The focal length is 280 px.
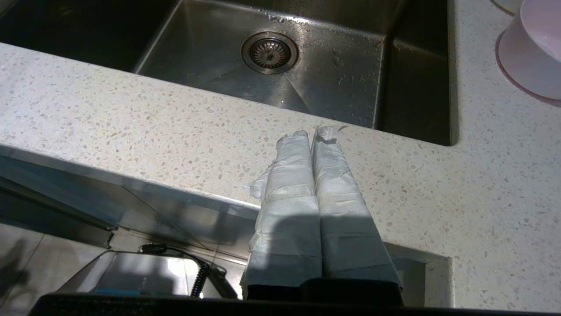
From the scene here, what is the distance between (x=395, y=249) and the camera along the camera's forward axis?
21.9 centimetres

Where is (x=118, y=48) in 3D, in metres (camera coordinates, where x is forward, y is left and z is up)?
(0.513, 0.299, 0.202)

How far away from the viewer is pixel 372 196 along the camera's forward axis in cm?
22.6

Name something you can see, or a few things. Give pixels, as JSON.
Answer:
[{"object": "sink", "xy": [307, 66]}]

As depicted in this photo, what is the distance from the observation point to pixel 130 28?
0.528 meters

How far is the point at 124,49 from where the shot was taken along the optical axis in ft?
1.717

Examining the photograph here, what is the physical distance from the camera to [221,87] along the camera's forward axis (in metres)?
0.549

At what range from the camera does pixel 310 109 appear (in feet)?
1.751

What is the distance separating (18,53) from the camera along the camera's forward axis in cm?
26.8

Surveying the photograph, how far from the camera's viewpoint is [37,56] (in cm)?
26.7
